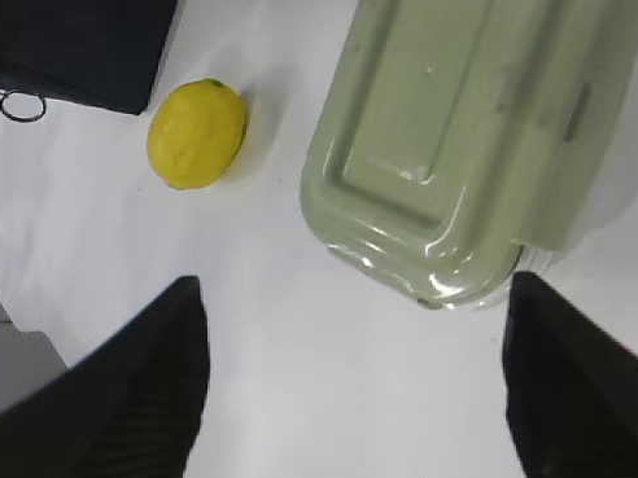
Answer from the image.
(1) Not the length, the width: how wide is the yellow lemon?
(a) 50 mm (b) 86 mm
Solution: a
(2) What is the distance between the camera and the yellow lemon?
(a) 359 mm (b) 173 mm
Solution: a
